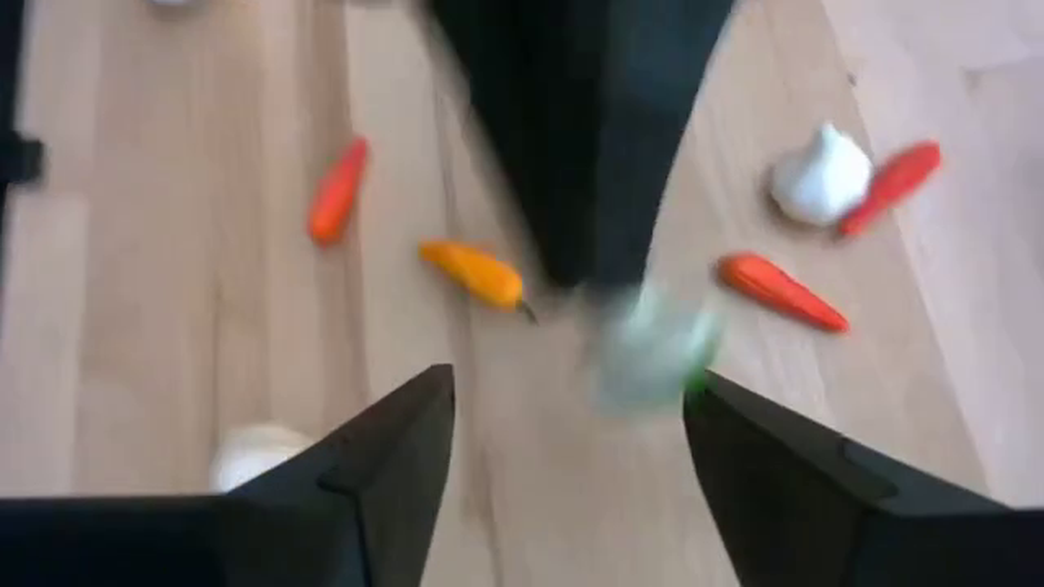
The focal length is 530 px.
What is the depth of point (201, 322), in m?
0.242
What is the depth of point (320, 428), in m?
0.226
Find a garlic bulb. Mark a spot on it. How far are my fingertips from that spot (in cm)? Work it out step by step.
Where the fingertips would meet: at (573, 385), depth ≈ 10.9 cm
Garlic bulb: at (821, 178), depth ≈ 20.6 cm
Ahead = object depth - fingertip depth = 20.6 - 10.9 = 9.7 cm
Right of the fingertips ≈ 10.6 cm
Down from the fingertips ≈ -6.4 cm
Straight-line distance = √(ahead² + right² + down²) = √(9.7² + 10.6² + (-6.4)²) = 15.7 cm
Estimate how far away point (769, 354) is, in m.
0.215
